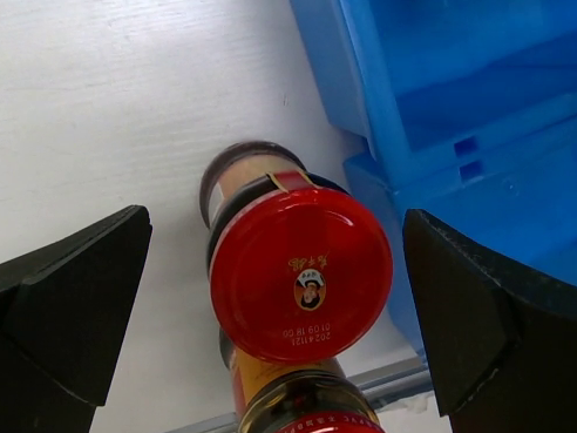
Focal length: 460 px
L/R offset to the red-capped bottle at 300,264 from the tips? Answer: right: 9 millimeters
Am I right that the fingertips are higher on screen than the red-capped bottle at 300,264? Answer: yes
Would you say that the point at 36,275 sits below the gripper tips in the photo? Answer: yes
